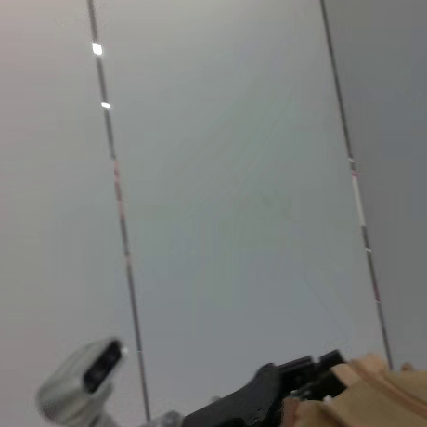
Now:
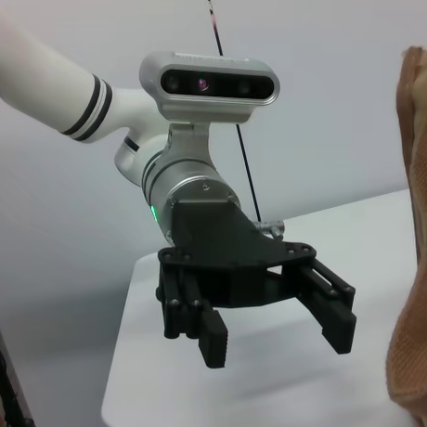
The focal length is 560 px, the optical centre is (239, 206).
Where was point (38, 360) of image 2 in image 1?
out of view
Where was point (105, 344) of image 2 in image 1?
out of view
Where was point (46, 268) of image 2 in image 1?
out of view
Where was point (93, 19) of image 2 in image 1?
[20, 286]
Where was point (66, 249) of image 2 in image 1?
out of view
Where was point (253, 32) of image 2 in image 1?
[168, 306]
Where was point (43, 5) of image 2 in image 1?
out of view
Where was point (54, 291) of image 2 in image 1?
out of view
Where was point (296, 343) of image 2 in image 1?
out of view
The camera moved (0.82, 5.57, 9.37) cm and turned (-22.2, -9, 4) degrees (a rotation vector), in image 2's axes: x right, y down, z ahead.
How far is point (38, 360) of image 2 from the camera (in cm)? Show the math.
Match in image 1: out of view, so can't triangulate
Depth by eye ≈ 87.3 cm
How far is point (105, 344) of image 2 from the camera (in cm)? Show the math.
Match in image 1: out of view, so can't triangulate
Depth by eye ≈ 87.4 cm
